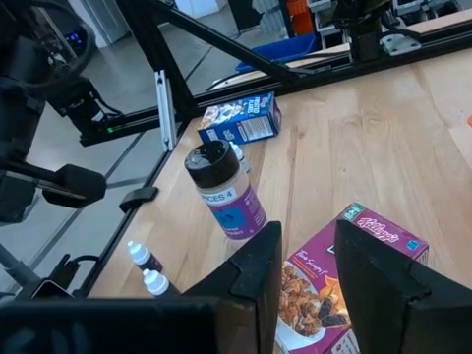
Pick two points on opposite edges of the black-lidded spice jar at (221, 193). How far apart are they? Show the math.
Real size ≈ 4.4 cm
Edge pixels: (205, 203), (248, 178)
Size in pixels = √((248 - 205)² + (203 - 178)²) = 50 px
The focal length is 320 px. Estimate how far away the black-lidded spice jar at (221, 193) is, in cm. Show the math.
Distance = focal length · real size / size in pixels = 320 · 4.4 / 50 = 28.2 cm
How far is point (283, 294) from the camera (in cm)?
22.8
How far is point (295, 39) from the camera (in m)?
2.194
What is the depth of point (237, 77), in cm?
71.1
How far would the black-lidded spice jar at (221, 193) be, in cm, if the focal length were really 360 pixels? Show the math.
Distance = focal length · real size / size in pixels = 360 · 4.4 / 50 = 31.7 cm
